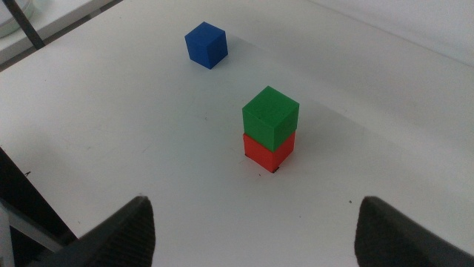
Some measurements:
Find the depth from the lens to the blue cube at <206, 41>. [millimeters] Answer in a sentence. From the viewpoint of this photo, the blue cube at <206, 41> is 554 mm away.
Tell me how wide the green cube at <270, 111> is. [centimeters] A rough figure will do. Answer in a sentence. The width across the green cube at <270, 111> works out to 7 cm.
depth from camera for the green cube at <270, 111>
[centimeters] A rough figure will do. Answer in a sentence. From where the picture was taken, the green cube at <270, 111> is about 40 cm away.
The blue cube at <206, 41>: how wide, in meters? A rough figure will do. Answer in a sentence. A gripper closing on the blue cube at <206, 41> needs an opening of about 0.08 m.
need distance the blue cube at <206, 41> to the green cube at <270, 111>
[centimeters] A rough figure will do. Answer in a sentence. The blue cube at <206, 41> and the green cube at <270, 111> are 22 cm apart.
